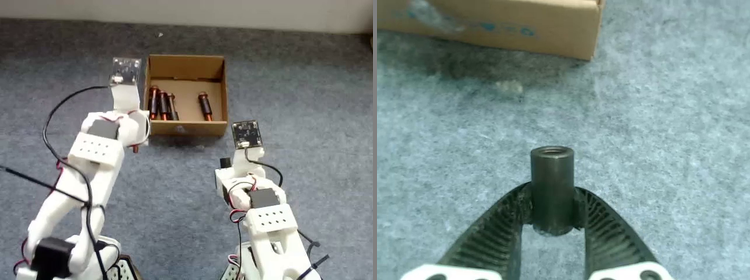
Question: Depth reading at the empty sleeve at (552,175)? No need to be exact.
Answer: 4in

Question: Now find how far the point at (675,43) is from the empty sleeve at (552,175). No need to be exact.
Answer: 5in

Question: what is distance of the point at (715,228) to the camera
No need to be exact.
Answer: 6in

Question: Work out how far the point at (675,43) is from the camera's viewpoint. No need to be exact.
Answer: 7in

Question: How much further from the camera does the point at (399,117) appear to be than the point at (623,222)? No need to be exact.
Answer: 3in

